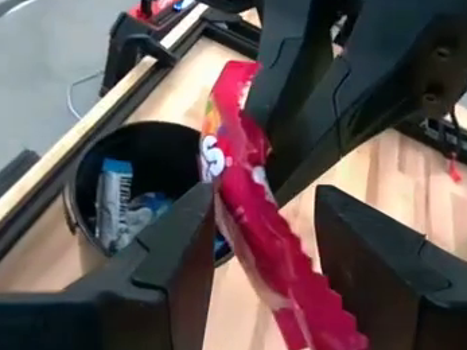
which direction should the robot hand go, and how much, to face the red candy straight on -> 7 mm right / 8 mm down
What is the depth value of the red candy? -> 82 mm
For alignment with the black bucket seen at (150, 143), what lateral step should the arm take? -> 82 mm left
Suppose you drive the end effector forward by 200 mm. Would you still come up short of the black bucket? -> yes
